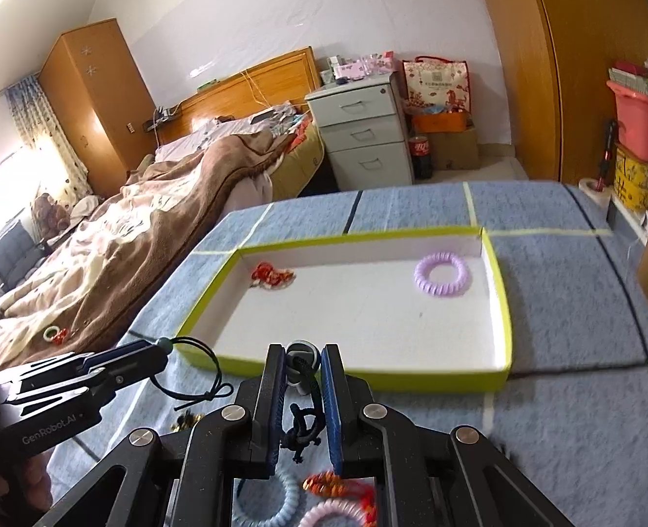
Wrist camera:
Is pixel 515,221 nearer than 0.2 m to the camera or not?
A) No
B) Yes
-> A
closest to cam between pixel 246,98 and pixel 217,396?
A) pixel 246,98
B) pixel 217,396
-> B
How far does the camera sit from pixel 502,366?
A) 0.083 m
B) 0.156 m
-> B
